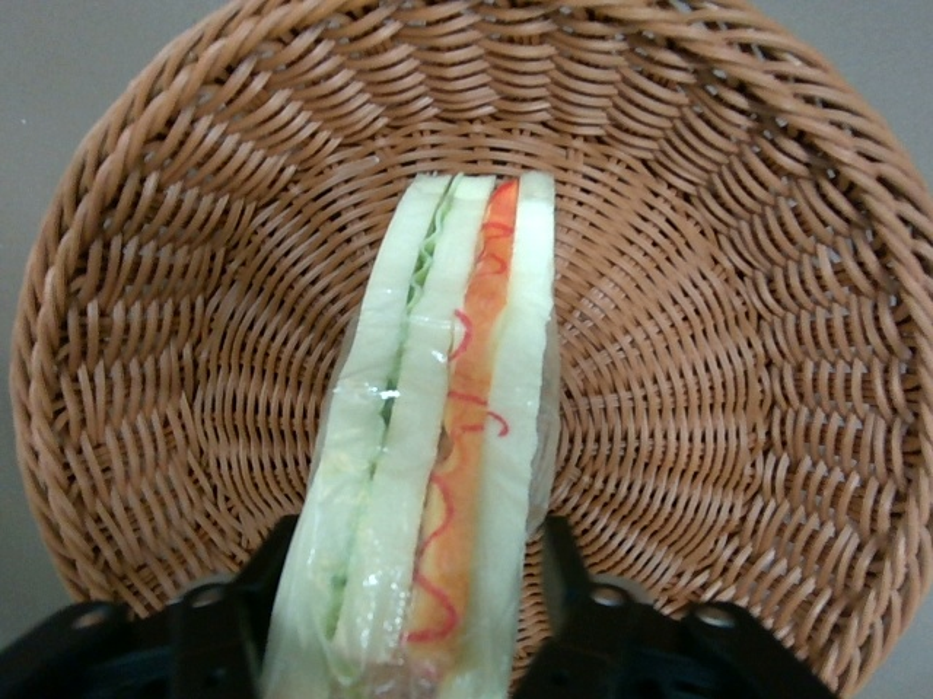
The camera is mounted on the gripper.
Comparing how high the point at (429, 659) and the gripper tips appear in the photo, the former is lower.
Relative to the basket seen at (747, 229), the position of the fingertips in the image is lower.
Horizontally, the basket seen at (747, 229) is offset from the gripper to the right.
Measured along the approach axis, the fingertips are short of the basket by 0.039 m.
